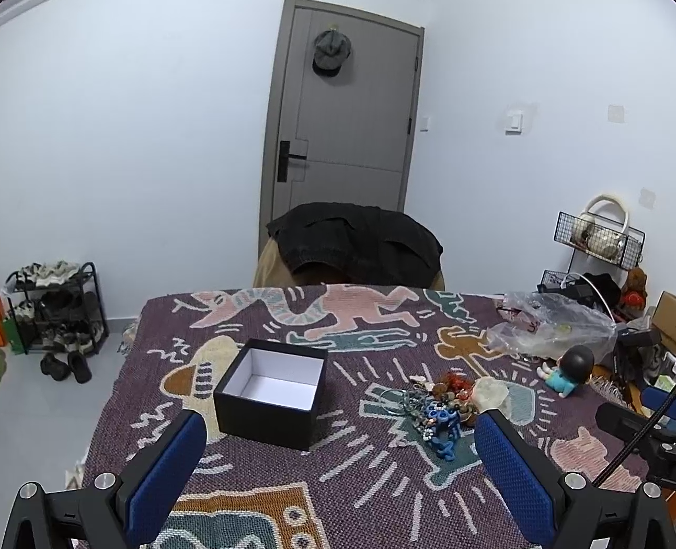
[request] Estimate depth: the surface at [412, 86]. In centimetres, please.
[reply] 172.9 centimetres
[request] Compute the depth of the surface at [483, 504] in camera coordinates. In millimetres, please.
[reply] 236 millimetres
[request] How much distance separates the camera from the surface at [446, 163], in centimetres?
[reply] 155.9 centimetres
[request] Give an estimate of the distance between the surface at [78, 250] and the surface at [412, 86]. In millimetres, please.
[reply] 2212 millimetres
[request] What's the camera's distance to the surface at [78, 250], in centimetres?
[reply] 142.8 centimetres
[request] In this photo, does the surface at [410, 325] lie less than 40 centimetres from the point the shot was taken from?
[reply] No
